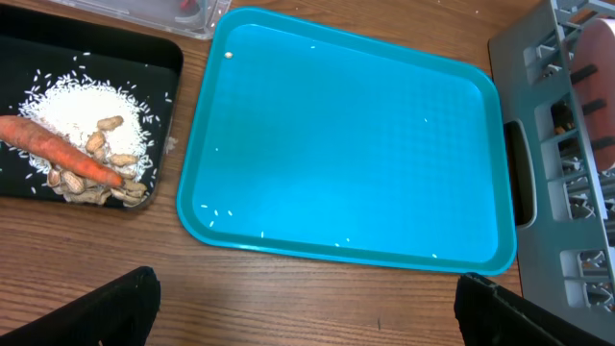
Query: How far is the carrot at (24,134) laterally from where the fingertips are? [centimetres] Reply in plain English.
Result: Compared with the fingertips, the carrot at (24,134) sits off to the side by 25.2 centimetres left.
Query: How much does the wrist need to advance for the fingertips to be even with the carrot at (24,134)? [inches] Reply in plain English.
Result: For the fingertips to be even with the carrot at (24,134), the arm must advance 7.5 inches.
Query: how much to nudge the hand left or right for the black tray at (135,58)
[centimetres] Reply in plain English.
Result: In the left-right direction, the black tray at (135,58) is displaced from the claw by 19.5 centimetres left.
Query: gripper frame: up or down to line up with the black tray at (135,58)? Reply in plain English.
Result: In the gripper frame, pointing straight at the black tray at (135,58) requires the gripper to move up.
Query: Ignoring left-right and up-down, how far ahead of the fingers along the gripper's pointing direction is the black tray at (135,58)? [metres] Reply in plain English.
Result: Along the gripper's pointing direction, the black tray at (135,58) lies ahead of the fingertips by 0.300 metres.
